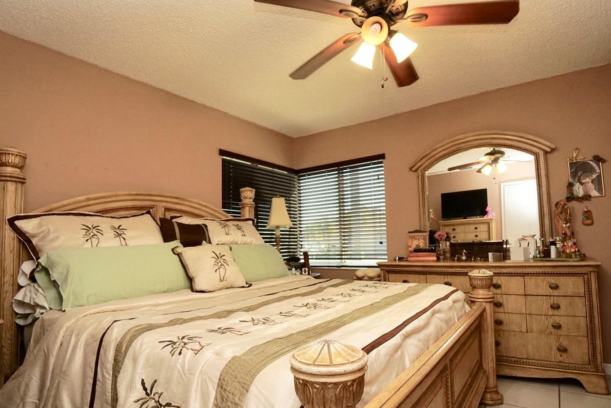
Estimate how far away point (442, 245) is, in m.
3.068
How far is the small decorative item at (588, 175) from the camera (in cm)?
268.7
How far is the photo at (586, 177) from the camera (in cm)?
268.7
